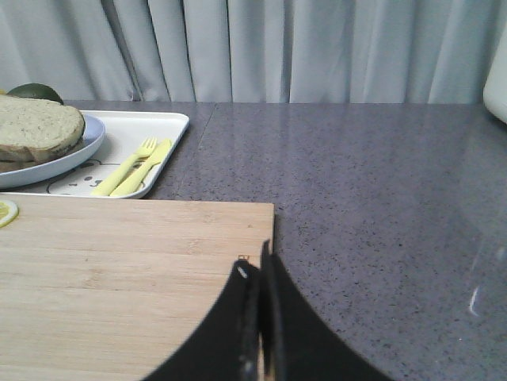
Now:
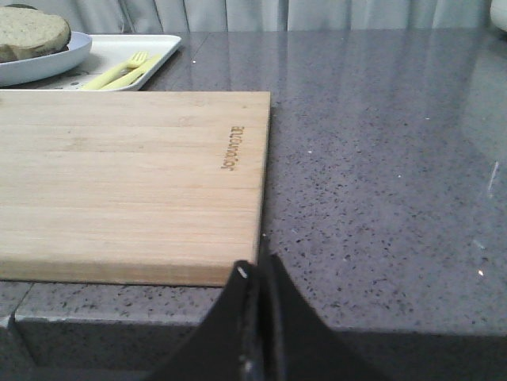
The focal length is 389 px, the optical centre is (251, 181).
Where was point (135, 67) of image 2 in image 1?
[147, 156]
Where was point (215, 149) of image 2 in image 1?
hidden
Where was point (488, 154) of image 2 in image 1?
[476, 290]
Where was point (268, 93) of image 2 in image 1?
[271, 205]
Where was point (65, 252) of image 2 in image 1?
out of view
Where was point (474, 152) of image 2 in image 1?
[463, 287]
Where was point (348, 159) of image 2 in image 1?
[347, 292]
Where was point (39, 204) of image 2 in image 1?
[62, 365]
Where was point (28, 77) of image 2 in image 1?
[45, 176]
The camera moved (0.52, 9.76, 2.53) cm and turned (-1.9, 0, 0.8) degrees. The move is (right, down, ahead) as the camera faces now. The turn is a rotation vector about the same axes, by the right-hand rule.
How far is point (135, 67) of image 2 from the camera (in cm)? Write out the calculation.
Same point in image 1: (147, 156)
Lens distortion: small
With the camera's turn undone = (147, 156) rotated by (1.9, 0, -0.8) degrees = (146, 144)
Disparity in y = 144 - 67 = 77 px
Pixels from centre = 144 - 181 = -37 px
Depth = (focal length * move down - pixels from centre * move ahead) / disparity = (389 * 9.76 - (-37) * 2.53) / 77 = (3796.64 - (-93.61)) / 77 = 3890.25 / 77 = 50.5 cm
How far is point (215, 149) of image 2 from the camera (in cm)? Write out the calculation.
Same point in image 1: hidden, so can't triangulate
Depth by eye: about 28.3 cm
